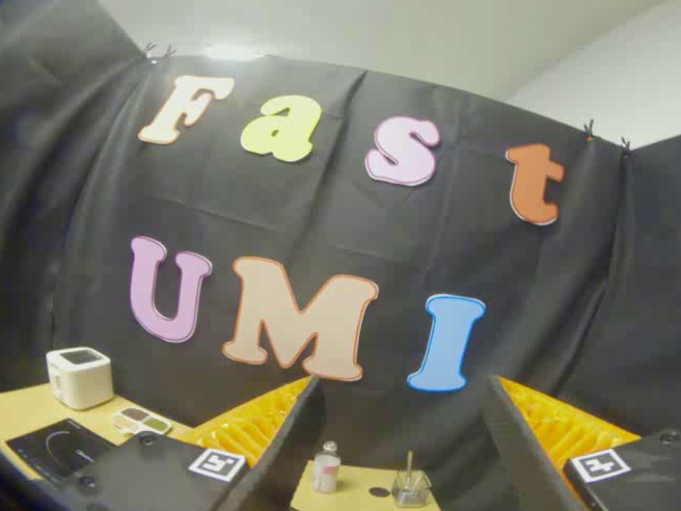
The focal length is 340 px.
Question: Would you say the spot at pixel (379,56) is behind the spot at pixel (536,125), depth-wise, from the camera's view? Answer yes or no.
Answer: yes

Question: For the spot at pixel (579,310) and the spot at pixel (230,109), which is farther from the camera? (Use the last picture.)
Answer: Probably the spot at pixel (230,109).

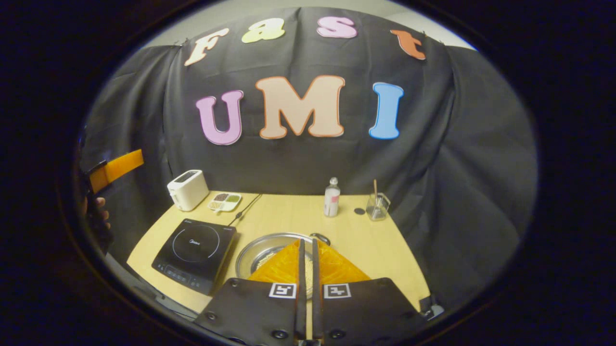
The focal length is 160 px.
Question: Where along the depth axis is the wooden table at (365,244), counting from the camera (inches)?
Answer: Close to 19.7 inches.

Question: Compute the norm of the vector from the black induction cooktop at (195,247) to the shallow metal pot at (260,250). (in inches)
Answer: Roughly 9.5 inches in a straight line.

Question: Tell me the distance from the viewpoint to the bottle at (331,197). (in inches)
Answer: Approximately 24.4 inches.

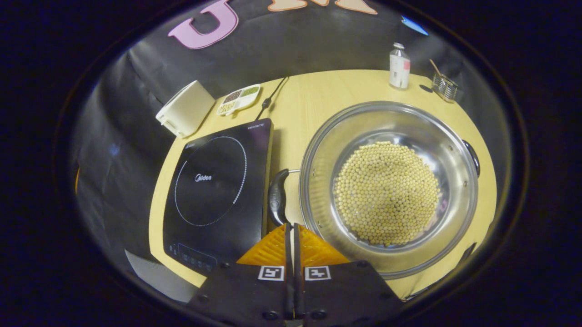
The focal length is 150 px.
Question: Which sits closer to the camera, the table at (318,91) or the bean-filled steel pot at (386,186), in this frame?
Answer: The bean-filled steel pot sits closer.

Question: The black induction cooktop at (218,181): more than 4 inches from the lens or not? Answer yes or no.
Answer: yes

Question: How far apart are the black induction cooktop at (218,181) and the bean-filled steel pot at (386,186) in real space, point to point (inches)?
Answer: ~10.9 inches

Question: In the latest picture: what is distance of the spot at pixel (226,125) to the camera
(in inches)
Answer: 15.6 inches from the camera.

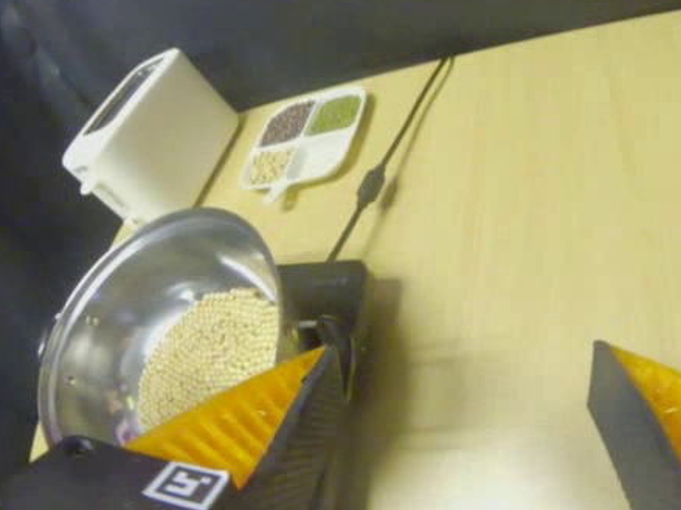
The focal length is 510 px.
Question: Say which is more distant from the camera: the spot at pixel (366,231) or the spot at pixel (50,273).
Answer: The spot at pixel (50,273) is the more distant one.

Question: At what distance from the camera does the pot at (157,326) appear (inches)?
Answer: I'd estimate 16.9 inches.

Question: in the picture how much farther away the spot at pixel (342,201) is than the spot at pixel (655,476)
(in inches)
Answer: 16.7 inches.

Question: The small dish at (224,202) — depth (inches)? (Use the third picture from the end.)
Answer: It's roughly 28.0 inches from the lens.

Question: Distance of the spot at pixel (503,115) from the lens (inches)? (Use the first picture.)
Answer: Close to 37.2 inches.

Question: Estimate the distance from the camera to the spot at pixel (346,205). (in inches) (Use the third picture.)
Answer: The spot at pixel (346,205) sits about 8.0 inches away.

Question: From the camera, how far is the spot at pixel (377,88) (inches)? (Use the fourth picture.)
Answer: It's 23.4 inches away.

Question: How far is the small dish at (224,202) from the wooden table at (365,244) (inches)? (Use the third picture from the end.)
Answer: Close to 27.4 inches.

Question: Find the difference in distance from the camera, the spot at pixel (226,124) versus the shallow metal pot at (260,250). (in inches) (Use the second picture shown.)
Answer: By about 7.7 inches.

